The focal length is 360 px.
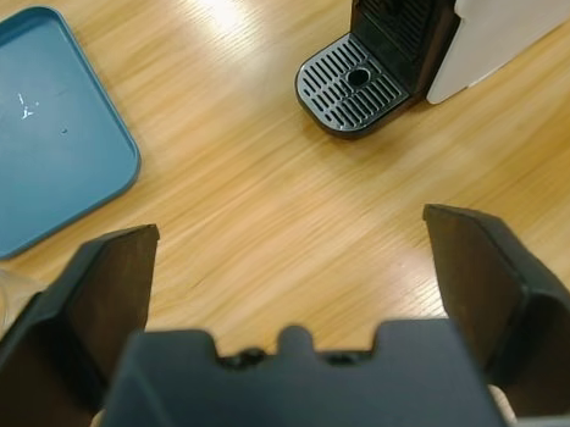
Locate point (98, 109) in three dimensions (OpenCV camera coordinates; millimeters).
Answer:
(-174, -97, 354)

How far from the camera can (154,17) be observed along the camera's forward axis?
1.270 feet

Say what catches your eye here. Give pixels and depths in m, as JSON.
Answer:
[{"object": "blue tray", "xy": [21, 123], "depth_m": 0.355}]

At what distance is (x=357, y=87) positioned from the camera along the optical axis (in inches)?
12.59

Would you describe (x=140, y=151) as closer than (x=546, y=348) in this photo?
No

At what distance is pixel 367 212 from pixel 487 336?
0.226 metres

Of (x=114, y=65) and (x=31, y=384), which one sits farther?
(x=114, y=65)

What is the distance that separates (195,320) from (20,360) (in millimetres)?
230

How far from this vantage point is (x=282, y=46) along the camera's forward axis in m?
0.366

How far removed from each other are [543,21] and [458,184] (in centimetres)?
15.4

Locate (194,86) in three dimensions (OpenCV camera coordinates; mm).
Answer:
(-85, -119, 358)

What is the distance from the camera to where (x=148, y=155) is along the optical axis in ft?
1.106

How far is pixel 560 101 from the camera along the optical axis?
32.8 centimetres

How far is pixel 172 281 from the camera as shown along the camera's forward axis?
297mm

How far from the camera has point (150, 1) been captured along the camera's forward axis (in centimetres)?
39.4

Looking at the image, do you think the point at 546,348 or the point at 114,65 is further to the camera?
the point at 114,65

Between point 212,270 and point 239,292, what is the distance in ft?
0.097

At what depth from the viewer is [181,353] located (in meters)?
0.053
